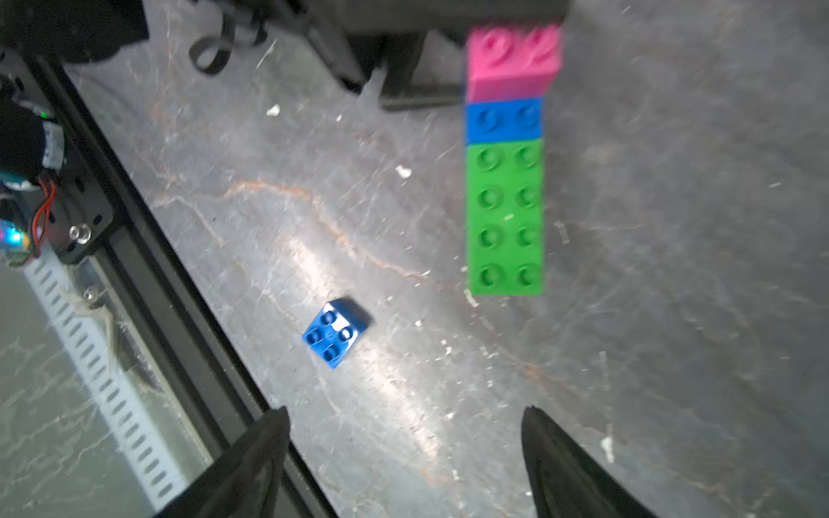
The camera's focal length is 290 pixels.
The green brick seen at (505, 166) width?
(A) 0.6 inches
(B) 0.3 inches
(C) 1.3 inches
C
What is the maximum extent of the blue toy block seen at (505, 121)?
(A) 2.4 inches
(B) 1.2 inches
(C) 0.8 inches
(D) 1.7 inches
B
